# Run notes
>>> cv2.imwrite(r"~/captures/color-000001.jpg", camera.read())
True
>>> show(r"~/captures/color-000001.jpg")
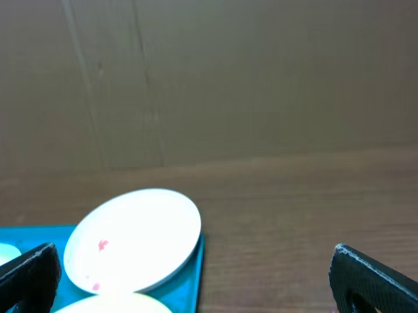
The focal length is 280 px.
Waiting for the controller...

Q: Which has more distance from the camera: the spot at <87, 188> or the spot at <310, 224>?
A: spot at <87, 188>
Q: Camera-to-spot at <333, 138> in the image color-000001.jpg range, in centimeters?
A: 60.9
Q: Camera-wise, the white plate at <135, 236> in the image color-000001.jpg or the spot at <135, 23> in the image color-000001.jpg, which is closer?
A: white plate at <135, 236> in the image color-000001.jpg
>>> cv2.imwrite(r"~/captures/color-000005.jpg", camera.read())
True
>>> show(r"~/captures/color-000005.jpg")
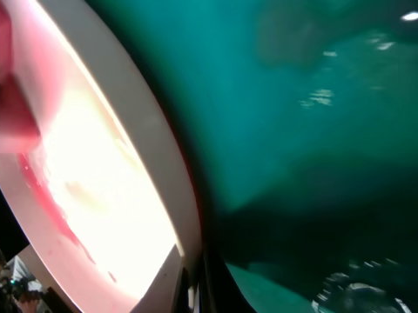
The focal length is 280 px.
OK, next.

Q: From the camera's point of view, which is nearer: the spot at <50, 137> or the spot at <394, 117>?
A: spot at <394, 117>
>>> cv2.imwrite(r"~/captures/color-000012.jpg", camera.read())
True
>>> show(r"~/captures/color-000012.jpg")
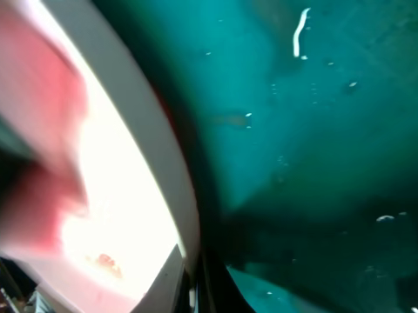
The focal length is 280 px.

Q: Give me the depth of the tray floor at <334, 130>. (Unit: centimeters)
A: 5.8
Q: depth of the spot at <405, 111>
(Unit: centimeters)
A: 5.0
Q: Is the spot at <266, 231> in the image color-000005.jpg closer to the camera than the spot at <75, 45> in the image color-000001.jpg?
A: yes
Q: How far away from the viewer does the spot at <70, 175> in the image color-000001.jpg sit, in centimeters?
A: 67.3
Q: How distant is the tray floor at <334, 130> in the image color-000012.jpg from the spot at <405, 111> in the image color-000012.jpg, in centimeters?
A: 1.2
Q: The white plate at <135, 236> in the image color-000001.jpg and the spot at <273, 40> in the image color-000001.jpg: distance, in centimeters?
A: 43.0
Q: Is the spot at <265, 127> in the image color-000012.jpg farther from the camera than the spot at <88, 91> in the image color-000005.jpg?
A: no
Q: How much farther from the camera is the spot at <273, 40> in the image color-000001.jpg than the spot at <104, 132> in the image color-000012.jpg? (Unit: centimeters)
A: 44.6
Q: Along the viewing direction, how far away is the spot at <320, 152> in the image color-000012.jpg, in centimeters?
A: 6.2
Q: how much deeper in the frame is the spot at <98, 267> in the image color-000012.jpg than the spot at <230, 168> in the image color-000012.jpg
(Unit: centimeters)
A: 7.0
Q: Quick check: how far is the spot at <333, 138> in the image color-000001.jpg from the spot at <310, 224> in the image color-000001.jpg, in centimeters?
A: 27.2
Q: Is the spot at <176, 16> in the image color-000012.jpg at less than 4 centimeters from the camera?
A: no
